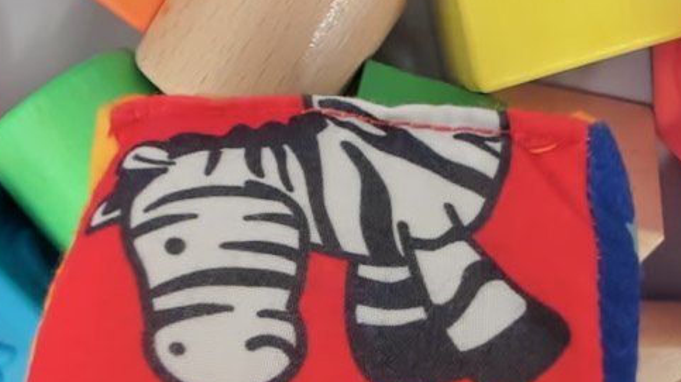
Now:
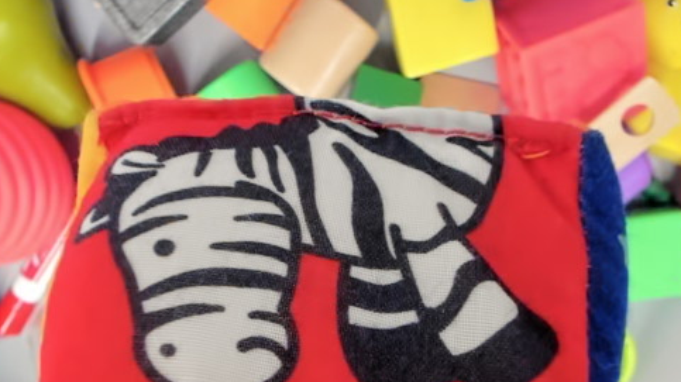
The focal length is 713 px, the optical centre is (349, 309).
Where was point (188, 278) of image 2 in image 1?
moved
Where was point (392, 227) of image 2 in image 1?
moved
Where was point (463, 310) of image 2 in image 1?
moved
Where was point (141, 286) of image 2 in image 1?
moved
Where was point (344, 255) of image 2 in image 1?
moved
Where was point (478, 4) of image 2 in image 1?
out of view
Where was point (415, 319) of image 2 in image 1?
moved
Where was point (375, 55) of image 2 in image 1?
[397, 44]
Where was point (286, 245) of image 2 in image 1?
moved
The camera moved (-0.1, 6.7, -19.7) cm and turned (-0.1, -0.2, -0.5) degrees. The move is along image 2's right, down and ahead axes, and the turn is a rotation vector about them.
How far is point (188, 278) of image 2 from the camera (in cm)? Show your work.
Same point in image 1: it moved, so can't triangulate
Depth ≈ 10.8 cm
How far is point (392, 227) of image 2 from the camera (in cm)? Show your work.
Same point in image 1: it moved, so can't triangulate
Depth ≈ 11.3 cm
